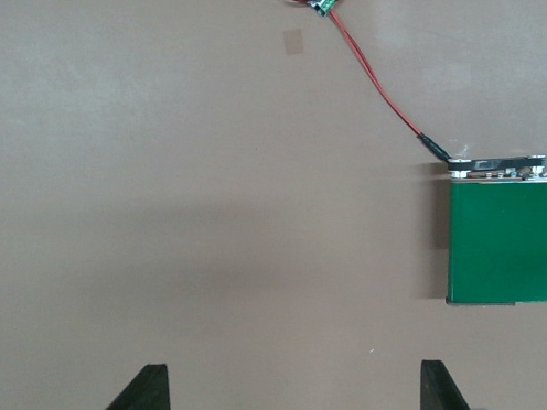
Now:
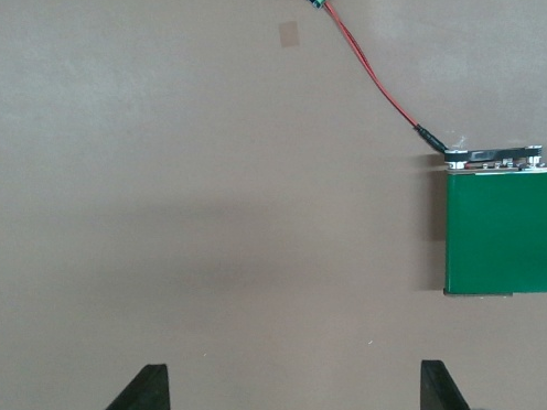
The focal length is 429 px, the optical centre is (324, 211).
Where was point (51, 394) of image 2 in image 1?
[49, 400]
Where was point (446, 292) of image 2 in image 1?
[448, 301]
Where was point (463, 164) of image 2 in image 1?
[466, 173]
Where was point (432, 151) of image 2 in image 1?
[436, 160]
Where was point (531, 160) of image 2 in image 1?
[534, 170]
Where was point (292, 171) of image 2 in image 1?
[295, 178]
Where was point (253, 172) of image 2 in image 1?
[256, 179]
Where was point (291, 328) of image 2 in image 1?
[292, 336]
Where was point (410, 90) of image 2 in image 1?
[414, 99]
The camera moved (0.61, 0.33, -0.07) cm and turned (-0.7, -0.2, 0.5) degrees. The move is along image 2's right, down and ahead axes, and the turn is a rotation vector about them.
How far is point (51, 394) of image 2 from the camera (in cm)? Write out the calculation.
Match in image 1: (49, 400)
Lens distortion: small
With the camera's turn undone = (49, 400) rotated by (0.7, 0.2, -0.5) degrees = (54, 396)
Shift in x = 54 − 51 = 3 px, too small to triangulate
Estimated depth ≈ 67.1 cm
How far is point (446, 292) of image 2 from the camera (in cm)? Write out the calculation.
Match in image 1: (448, 301)
Lens distortion: small
With the camera's turn undone = (448, 301) rotated by (0.7, 0.2, -0.5) degrees = (450, 295)
Shift in x = 450 − 446 = 4 px, too small to triangulate
Estimated depth ≈ 53.3 cm
